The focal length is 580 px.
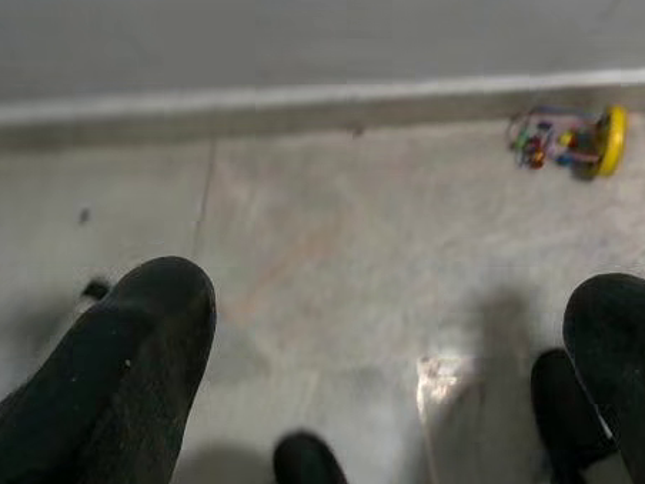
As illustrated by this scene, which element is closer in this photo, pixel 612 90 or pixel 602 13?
pixel 602 13

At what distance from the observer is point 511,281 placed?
2.251ft

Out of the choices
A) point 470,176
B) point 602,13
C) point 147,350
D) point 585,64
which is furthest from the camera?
point 470,176

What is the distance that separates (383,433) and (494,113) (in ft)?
1.32

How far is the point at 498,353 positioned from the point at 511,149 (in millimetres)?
251

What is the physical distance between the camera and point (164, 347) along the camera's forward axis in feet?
0.26

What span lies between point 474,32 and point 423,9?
0.227 ft

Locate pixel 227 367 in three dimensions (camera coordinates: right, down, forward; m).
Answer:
(-0.107, 0.143, 0.664)

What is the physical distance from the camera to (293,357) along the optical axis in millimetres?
667

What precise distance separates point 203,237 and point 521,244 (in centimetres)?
38.3

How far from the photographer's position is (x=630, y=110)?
715 mm

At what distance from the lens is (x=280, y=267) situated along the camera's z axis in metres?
0.69

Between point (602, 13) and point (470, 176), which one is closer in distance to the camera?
point (602, 13)

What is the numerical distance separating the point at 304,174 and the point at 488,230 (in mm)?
233

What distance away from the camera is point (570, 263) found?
0.69m

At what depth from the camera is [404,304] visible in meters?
0.68

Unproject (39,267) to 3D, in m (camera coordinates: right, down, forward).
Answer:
(-0.328, 0.030, 0.686)

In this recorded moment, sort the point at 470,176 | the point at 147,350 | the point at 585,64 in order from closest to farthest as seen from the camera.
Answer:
the point at 147,350 < the point at 585,64 < the point at 470,176

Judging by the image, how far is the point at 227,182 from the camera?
699 millimetres

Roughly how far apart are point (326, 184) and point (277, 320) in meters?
0.17

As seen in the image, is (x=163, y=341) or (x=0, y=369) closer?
(x=163, y=341)

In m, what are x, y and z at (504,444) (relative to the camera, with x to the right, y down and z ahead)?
(0.208, 0.231, 0.647)

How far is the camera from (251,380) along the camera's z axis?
0.66 metres
